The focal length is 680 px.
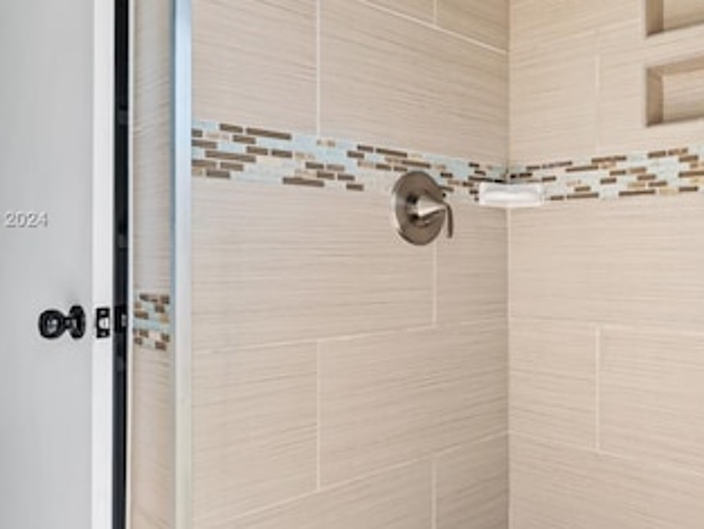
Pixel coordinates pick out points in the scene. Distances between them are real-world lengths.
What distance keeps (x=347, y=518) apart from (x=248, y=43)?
0.92 meters

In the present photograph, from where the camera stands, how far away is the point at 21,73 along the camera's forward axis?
5.10 ft

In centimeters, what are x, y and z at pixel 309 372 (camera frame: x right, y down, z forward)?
(-7, 20, 133)

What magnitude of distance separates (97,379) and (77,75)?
55cm

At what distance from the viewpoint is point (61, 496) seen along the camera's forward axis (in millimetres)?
1422

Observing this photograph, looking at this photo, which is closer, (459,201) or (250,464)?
(250,464)

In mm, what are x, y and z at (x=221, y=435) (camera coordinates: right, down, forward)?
(-207, 283, 1227)

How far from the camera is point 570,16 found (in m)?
1.51

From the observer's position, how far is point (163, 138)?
1200mm

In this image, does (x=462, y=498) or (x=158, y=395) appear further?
(x=462, y=498)

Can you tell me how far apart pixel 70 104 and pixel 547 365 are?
1.14 meters

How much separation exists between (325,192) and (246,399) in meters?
0.40

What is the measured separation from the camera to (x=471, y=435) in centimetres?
161

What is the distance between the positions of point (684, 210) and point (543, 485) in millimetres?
751

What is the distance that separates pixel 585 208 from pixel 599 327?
0.89ft

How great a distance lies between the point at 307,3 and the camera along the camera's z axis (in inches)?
51.5

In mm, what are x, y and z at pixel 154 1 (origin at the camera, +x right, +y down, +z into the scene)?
(-329, -455, 1226)

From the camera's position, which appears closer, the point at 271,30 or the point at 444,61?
the point at 271,30

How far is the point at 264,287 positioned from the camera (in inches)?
49.9

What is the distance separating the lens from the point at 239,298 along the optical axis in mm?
1239

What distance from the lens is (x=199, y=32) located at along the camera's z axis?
1190mm
